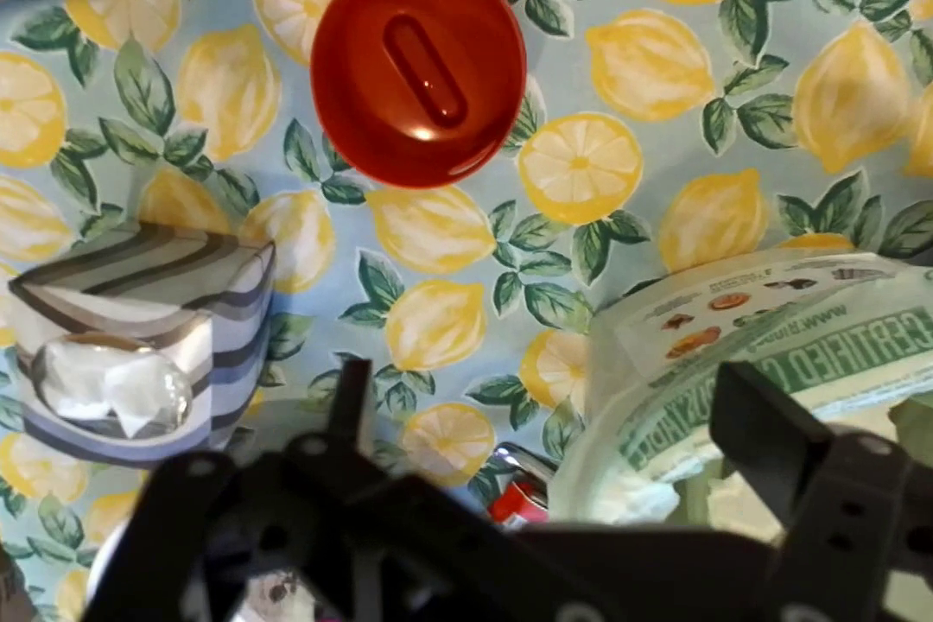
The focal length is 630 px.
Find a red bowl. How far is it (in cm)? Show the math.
Position in the image: (417, 96)
Edge pixels: (313, 94), (523, 94)
Apparent size = 523 − 313 = 210 px
True size ≈ 12.7 cm
Distance = focal length × true size ÷ apparent size = 630 × 12.7 ÷ 210 = 38.1 cm
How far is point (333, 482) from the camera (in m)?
0.104
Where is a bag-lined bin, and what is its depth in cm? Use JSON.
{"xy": [666, 319], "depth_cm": 37.3}
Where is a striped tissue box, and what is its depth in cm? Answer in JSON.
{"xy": [132, 319], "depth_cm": 33.4}
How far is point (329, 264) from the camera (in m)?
0.459
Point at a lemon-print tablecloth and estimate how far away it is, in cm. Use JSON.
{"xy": [650, 68], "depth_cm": 39.7}
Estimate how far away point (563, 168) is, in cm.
42.4
